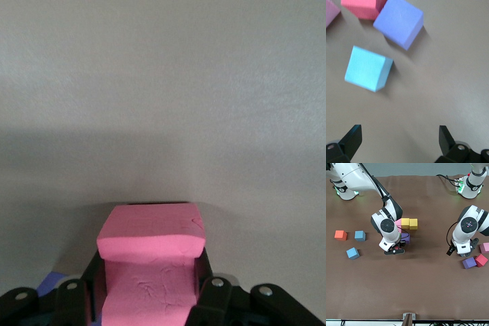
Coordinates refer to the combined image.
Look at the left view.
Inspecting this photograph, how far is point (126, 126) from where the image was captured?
0.639 feet

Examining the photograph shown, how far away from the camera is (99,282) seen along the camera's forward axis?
129 mm

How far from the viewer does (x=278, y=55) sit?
184 millimetres

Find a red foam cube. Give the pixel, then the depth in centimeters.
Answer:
(150, 261), 13.8 centimeters

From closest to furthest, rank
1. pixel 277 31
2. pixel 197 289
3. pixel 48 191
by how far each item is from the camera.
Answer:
pixel 197 289, pixel 277 31, pixel 48 191

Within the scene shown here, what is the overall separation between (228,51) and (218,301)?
0.16 meters

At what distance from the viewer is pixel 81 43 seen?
191mm

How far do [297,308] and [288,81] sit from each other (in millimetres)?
151

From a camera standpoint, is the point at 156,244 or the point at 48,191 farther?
the point at 48,191

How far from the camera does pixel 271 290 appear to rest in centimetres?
10.4

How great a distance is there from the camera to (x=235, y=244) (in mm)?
205

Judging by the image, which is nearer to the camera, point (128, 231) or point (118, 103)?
point (128, 231)

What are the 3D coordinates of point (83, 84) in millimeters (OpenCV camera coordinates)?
(-59, -58, 194)

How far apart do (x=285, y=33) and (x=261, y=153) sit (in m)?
0.09

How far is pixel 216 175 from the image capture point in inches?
7.77

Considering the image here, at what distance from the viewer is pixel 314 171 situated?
194 mm

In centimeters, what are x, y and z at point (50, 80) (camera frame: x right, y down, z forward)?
(-8.3, -6.1, 19.6)

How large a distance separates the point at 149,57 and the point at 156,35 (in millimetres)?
16
